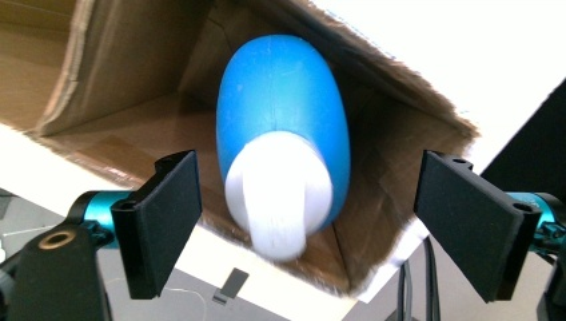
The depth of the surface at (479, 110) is 26.7 centimetres.
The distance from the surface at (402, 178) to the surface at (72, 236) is 13.5 centimetres.
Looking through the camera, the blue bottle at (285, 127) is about 9.6 centimetres away.
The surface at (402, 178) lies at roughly 14.6 centimetres from the camera.
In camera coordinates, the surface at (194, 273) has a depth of 35.5 centimetres.
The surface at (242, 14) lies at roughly 24.0 centimetres from the camera.
